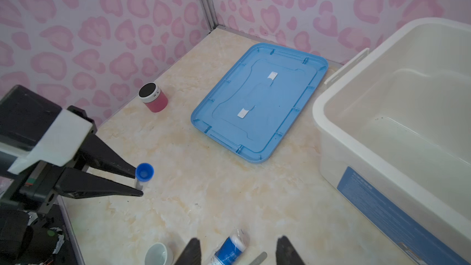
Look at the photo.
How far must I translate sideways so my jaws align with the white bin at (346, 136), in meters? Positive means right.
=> 0.123
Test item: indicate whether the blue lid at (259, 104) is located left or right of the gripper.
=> right
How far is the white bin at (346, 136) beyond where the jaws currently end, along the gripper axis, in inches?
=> 4.8
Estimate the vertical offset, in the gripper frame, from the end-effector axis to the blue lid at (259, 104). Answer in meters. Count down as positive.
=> 0.048
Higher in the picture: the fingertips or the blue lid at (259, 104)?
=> the blue lid at (259, 104)
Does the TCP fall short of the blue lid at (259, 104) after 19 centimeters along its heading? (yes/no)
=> yes
